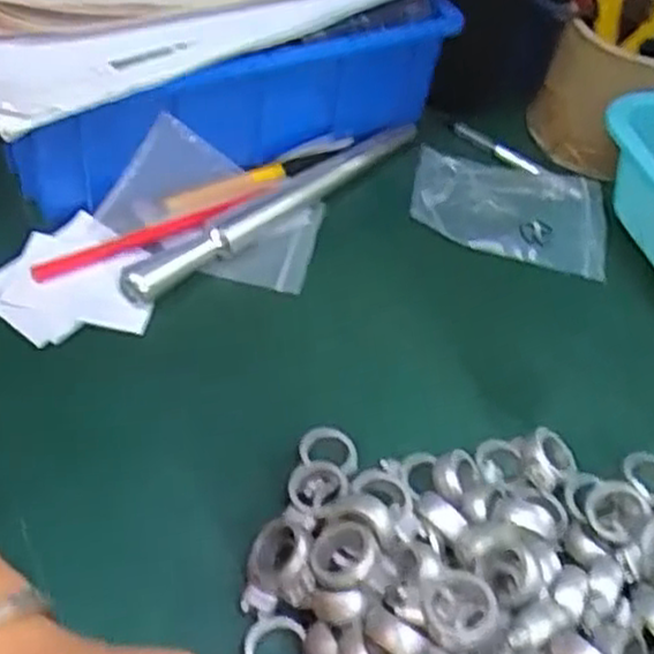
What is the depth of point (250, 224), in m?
0.47
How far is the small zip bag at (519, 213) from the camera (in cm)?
50.4
